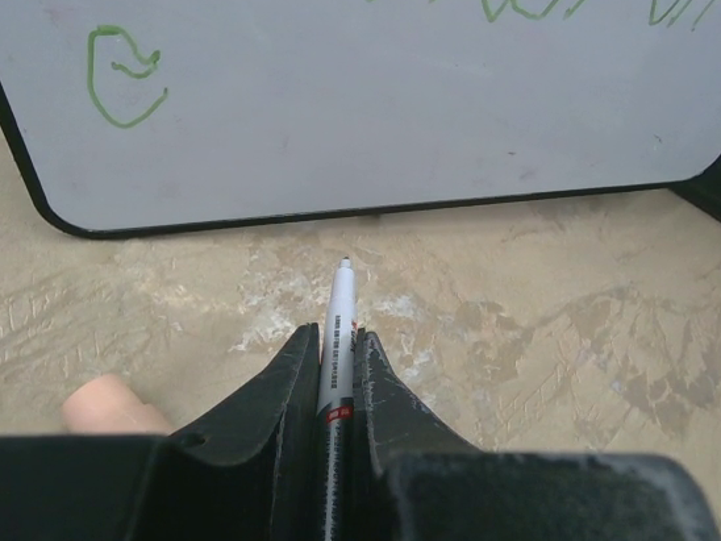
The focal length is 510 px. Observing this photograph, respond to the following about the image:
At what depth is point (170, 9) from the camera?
7.05 inches

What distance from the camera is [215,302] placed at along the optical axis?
0.257 m

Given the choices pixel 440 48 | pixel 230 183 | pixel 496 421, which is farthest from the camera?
pixel 496 421

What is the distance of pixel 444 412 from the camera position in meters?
0.268

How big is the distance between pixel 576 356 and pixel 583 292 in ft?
0.160

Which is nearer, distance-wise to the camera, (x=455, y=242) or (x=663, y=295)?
(x=455, y=242)

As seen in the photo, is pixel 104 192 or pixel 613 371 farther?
pixel 613 371

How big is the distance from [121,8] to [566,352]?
287 millimetres

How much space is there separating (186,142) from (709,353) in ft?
1.187

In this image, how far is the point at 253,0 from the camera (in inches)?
7.27

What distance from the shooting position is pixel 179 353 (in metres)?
0.241

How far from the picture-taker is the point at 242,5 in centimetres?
18.5

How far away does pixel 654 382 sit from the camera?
0.323m

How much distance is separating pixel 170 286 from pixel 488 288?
0.603ft

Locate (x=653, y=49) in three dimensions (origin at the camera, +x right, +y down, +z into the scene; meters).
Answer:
(0.151, -0.114, 0.257)

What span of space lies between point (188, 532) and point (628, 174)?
35.9 centimetres

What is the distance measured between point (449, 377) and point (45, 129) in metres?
0.220

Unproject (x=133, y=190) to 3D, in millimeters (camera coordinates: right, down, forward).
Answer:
(-104, -37, 235)

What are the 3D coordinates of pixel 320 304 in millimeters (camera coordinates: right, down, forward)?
(-21, 18, 276)

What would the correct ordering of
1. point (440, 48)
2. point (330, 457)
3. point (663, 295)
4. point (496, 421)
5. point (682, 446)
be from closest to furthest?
point (330, 457)
point (440, 48)
point (496, 421)
point (682, 446)
point (663, 295)

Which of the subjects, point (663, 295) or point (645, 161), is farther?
point (663, 295)

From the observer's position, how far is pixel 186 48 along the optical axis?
191 mm

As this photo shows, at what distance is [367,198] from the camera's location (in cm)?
28.2
